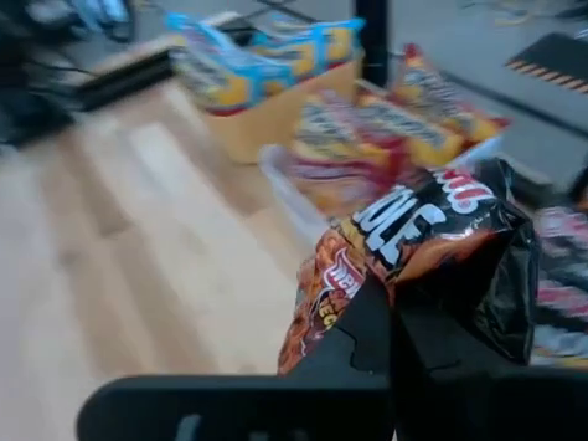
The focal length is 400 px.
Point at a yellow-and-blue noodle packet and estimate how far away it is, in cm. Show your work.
Position in the image: (230, 76)
Endpoints: (202, 105), (234, 42)
Span in pixels = sqrt((234 - 202)^2 + (105 - 42)^2) = 71 px
Physical span: about 8.0 cm
Distance from the camera = focal length * physical span / span in pixels = 400 * 8.0 / 71 = 45.1 cm
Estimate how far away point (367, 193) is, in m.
0.329
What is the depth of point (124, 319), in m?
0.382
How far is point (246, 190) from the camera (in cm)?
48.4
